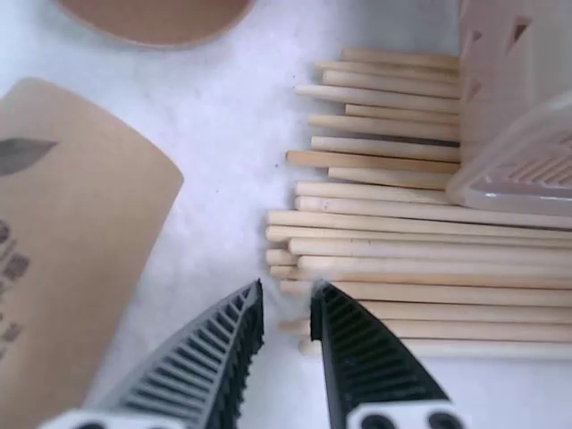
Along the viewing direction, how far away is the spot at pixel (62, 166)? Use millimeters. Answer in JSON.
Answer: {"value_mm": 88}
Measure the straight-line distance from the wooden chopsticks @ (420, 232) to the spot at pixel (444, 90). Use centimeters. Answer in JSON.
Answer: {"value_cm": 4.6}
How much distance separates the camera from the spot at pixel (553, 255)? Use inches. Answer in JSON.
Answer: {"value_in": 4.9}
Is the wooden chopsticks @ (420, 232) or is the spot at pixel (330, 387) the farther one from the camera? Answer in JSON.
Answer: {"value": "wooden chopsticks @ (420, 232)"}
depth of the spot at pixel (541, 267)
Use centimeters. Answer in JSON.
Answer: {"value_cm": 12.4}
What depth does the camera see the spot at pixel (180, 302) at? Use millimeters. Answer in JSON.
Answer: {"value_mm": 130}
